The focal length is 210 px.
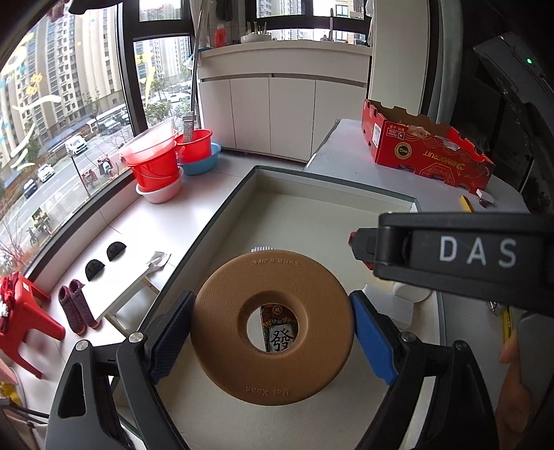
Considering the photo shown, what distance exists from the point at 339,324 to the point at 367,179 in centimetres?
27.5

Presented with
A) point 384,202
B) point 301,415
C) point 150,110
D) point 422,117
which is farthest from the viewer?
point 150,110

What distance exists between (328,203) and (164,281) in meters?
0.779

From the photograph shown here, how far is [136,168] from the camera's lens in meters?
0.973

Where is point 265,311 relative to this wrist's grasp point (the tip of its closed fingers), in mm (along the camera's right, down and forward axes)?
(-4, 13, 1)

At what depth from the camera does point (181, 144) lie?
1157mm

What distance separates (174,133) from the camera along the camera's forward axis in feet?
3.323

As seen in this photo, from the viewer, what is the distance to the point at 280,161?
1.423m

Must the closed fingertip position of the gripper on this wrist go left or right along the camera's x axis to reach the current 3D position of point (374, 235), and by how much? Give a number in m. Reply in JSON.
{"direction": "right", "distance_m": 0.053}

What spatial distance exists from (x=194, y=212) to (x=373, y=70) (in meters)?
1.154

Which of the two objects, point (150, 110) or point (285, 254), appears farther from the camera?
point (150, 110)

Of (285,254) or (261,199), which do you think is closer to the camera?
(285,254)

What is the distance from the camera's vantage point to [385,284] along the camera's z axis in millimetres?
171

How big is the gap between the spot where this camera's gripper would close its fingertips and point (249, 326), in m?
0.040

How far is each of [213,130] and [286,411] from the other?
5.511 feet

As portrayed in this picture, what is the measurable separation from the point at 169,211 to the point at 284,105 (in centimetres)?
91.3

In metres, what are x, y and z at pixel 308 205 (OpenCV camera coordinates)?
(0.043, -0.037, 0.247)

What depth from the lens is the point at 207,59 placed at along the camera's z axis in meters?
1.005

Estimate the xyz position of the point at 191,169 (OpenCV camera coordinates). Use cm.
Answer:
(-53.5, -44.5, 130.4)

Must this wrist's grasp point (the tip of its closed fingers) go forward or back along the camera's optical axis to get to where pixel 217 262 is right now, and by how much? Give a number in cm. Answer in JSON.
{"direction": "forward", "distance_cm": 6.0}

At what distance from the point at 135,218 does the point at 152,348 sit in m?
1.274

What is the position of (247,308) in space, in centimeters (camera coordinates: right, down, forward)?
(-1.2, 3.6, 10.2)

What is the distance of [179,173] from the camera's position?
1160 millimetres

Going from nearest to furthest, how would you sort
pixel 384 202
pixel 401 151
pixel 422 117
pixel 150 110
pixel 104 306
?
pixel 384 202, pixel 401 151, pixel 422 117, pixel 104 306, pixel 150 110

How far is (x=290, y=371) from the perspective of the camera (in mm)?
81

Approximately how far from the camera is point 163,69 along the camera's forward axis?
3.246ft

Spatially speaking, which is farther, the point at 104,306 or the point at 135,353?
the point at 104,306
